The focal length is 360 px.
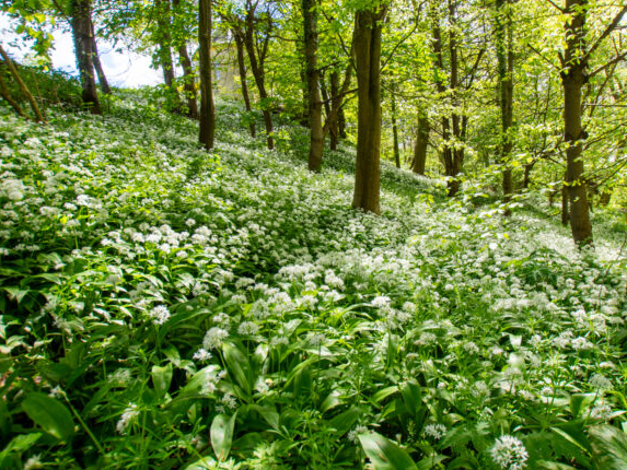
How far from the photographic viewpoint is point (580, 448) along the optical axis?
5.99ft

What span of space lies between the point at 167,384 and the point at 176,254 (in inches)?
84.5

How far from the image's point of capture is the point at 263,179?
9.18 metres

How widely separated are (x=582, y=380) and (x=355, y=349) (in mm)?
1769

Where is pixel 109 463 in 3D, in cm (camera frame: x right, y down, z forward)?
(-96, 111, 193)

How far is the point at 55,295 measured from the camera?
3.09m

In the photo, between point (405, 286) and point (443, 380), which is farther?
point (405, 286)

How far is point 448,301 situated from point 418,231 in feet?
14.1

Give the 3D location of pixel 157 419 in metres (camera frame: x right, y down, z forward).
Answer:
(-0.81, 0.98, 2.09)

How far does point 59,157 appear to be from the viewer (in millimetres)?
5859

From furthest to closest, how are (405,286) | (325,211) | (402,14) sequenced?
(402,14)
(325,211)
(405,286)

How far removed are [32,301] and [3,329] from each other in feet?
0.92

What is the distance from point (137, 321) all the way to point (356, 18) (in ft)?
25.3

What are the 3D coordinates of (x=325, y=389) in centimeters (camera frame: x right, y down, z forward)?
(11, 106, 249)

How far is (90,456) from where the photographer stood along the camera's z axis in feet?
6.86

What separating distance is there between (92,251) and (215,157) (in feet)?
18.0

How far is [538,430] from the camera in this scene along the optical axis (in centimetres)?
201

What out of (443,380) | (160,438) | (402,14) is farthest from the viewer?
(402,14)

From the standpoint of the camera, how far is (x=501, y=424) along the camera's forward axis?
6.31ft

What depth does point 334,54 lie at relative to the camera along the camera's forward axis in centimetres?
1255

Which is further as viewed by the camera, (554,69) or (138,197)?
(554,69)

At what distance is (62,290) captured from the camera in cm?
312

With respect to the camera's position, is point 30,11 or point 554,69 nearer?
point 30,11
